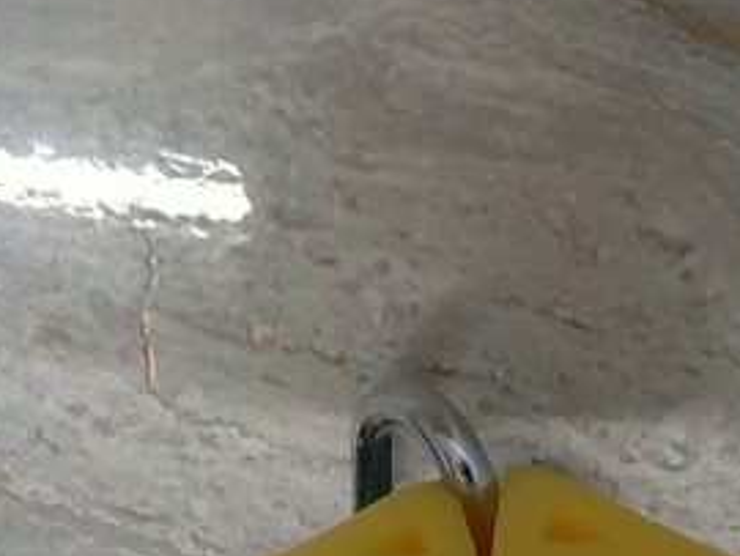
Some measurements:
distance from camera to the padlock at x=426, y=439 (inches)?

4.1 inches.

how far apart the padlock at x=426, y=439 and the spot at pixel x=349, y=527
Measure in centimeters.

2.0 centimeters.

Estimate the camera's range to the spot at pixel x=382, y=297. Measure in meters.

0.104 meters.

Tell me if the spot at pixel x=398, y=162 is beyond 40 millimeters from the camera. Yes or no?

Yes.

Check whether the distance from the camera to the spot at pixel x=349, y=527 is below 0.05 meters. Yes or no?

No.

